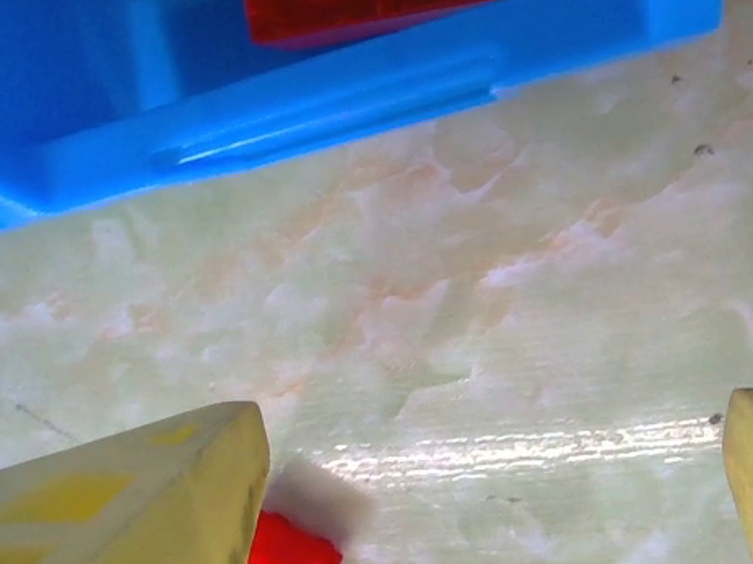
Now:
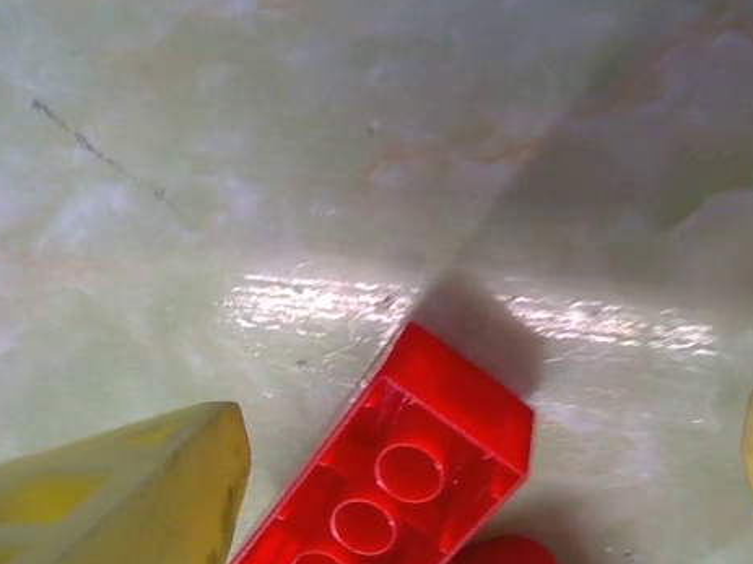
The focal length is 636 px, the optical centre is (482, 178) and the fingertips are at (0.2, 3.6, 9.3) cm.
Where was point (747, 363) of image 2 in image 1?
[469, 496]
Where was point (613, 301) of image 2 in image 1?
[377, 471]
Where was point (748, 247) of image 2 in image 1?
[443, 421]
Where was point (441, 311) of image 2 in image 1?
[282, 494]
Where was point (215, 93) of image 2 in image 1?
[120, 381]
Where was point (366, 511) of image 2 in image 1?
out of view
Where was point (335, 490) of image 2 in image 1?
out of view
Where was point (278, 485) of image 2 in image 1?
out of view
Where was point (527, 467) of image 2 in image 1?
out of view
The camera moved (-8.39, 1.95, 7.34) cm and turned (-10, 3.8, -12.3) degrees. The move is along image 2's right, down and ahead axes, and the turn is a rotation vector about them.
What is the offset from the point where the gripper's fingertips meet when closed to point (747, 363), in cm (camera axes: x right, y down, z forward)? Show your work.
In image 1: (469, 496)
Lens distortion: small
With the camera's turn undone = (469, 496) rotated by (10, -3.8, 12.3) degrees = (377, 356)
Parallax in x = 377 − 747 = -370 px
Pixels from centre = 377 − 482 = -105 px
Depth = (focal length × move right − pixels from centre × move ahead) / parallax = (636 × (-8.39) − (-105) × 7.34) / (-370) = (-5336.04 − (-770.7)) / (-370) = -4565.34 / (-370) = 12.3 cm
Right of the camera = (x − centre x) × depth / focal length = (747 − 482) × 12.3 / 636 = 5.1 cm
Down from the camera = (y − centre y) × depth / focal length = (363 − 178) × 12.3 / 636 = 3.6 cm
From the fingertips = (right, down, depth) − fingertips = (5.1, 3.6, 12.3) − (0.2, 3.6, 9.3) = (4.9, 0.0, 3.0) cm
Would closing now pinch that exact spot? no
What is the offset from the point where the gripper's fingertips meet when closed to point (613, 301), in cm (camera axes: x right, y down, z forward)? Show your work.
In image 1: (377, 471)
Lens distortion: small
With the camera's turn undone = (377, 471) rotated by (10, -3.8, 12.3) degrees = (295, 318)
Parallax in x = 295 − 613 = -318 px
Pixels from centre = 295 − 482 = -187 px
Depth = (focal length × move right − pixels from centre × move ahead) / parallax = (636 × (-8.39) − (-187) × 7.34) / (-318) = (-5336.04 − (-1372.58)) / (-318) = -3963.46 / (-318) = 12.5 cm
Right of the camera = (x − centre x) × depth / focal length = (613 − 482) × 12.5 / 636 = 2.6 cm
Down from the camera = (y − centre y) × depth / focal length = (301 − 178) × 12.5 / 636 = 2.4 cm
From the fingertips = (right, down, depth) − fingertips = (2.6, 2.4, 12.5) − (0.2, 3.6, 9.3) = (2.4, -1.2, 3.2) cm
Would closing now pinch that exact spot? no
